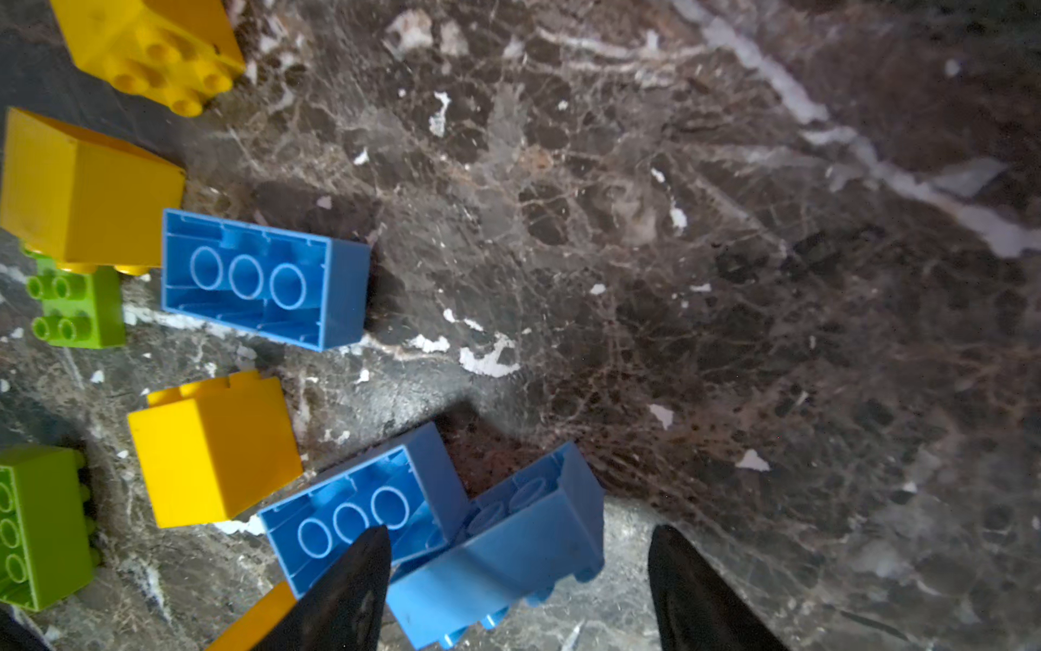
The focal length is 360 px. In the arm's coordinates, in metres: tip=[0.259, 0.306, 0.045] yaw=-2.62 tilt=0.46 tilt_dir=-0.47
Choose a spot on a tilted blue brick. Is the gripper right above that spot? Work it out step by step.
Tilted blue brick: at (535, 508)
Going straight down, the gripper lands at: (513, 545)
Offset right in the picture ≈ 0.006 m
Offset up in the picture ≈ 0.010 m
Picture right, in the arm's axes = (cos(yaw), sin(yaw)) = (cos(-2.62), sin(-2.62)) = (-0.867, -0.498)
Picture up, in the arm's axes = (-sin(yaw), cos(yaw)) = (0.498, -0.867)
Move = offset right × picture right + offset up × picture up = 0.006 × (-0.867, -0.498) + 0.010 × (0.498, -0.867) = (0.000, -0.012) m
Goal = tip + move = (0.259, 0.306) + (0.000, -0.012) = (0.259, 0.294) m
Distance to move = √(0.000² + (-0.012)²) = 0.012 m
Lined up (within 0.02 m)? 0.012 < 0.02, so yes
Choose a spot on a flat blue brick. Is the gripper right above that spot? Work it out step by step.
Flat blue brick: at (361, 508)
Going straight down, the gripper lands at: (513, 545)
Offset right in the picture ≈ -0.053 m
Offset up in the picture ≈ -0.003 m
Picture right, in the arm's axes = (cos(yaw), sin(yaw)) = (cos(-2.62), sin(-2.62)) = (-0.867, -0.498)
Picture up, in the arm's axes = (-sin(yaw), cos(yaw)) = (0.498, -0.867)
Move = offset right × picture right + offset up × picture up = -0.053 × (-0.867, -0.498) + (-0.003) × (0.498, -0.867) = (0.044, 0.029) m
Goal = tip + move = (0.259, 0.306) + (0.044, 0.029) = (0.303, 0.335) m
Distance to move = √(0.044² + 0.029²) = 0.053 m
Lined up (within 0.02 m)? 0.053 ≥ 0.02, so no
